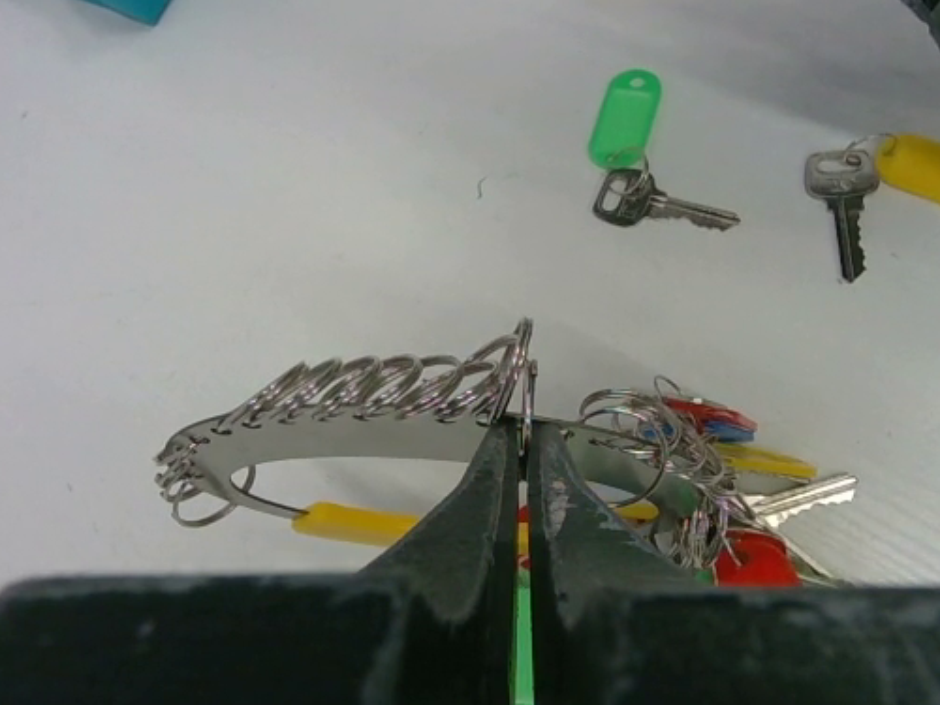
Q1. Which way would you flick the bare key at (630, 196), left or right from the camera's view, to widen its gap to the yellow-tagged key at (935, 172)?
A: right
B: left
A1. B

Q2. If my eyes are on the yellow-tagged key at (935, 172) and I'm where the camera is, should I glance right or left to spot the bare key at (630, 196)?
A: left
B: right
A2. A

